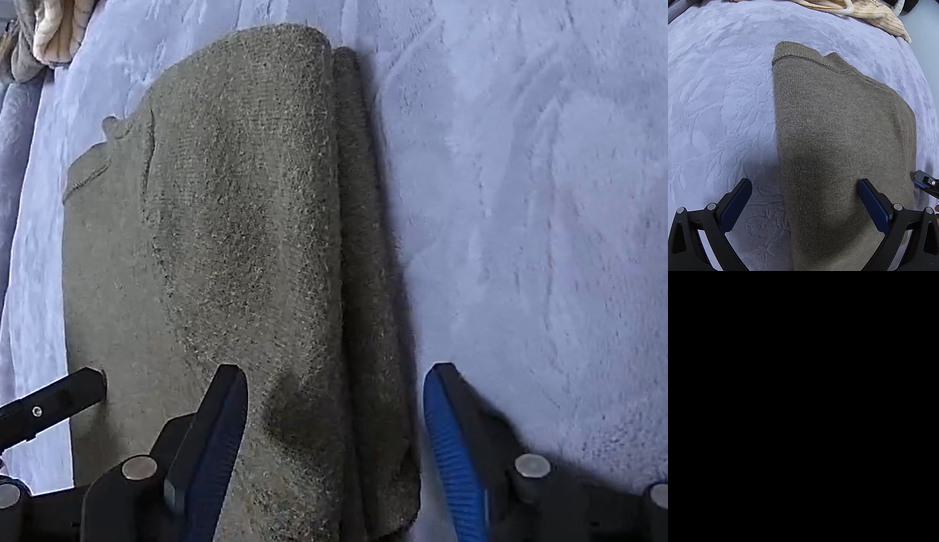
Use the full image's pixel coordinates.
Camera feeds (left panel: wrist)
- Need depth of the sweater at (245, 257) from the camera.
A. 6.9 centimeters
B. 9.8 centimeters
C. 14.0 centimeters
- C
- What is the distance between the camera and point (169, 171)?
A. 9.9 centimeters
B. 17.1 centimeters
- B
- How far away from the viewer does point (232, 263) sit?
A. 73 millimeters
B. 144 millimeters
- B
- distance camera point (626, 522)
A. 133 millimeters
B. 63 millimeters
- B
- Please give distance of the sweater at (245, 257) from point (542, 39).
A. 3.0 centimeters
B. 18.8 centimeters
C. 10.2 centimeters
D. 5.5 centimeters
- C
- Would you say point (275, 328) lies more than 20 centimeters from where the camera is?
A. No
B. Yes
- A
